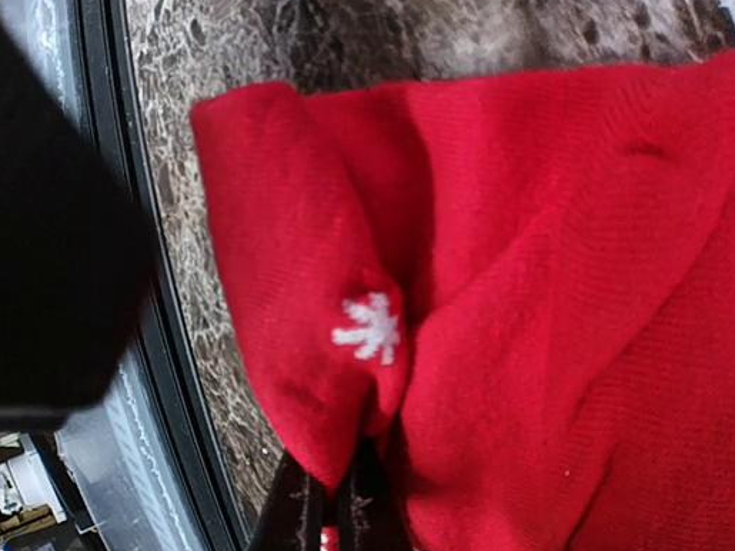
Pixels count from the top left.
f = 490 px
From the red fabric sock @ (x=570, y=297), how far is the surface at (x=74, y=320)? Answer in a sentence.
Answer: Between the red fabric sock @ (x=570, y=297) and the surface at (x=74, y=320), the distance is 4.8 centimetres.
need distance the surface at (x=393, y=147) to the surface at (x=367, y=387)
Answer in a sentence.
Answer: The surface at (x=393, y=147) and the surface at (x=367, y=387) are 3.3 centimetres apart.
Which sits in front relative to the camera, the surface at (x=199, y=69) or the surface at (x=367, y=387)? Answer in a sentence.
Answer: Comparing how far the surface at (x=199, y=69) and the surface at (x=367, y=387) are from the camera, the nearer is the surface at (x=367, y=387).
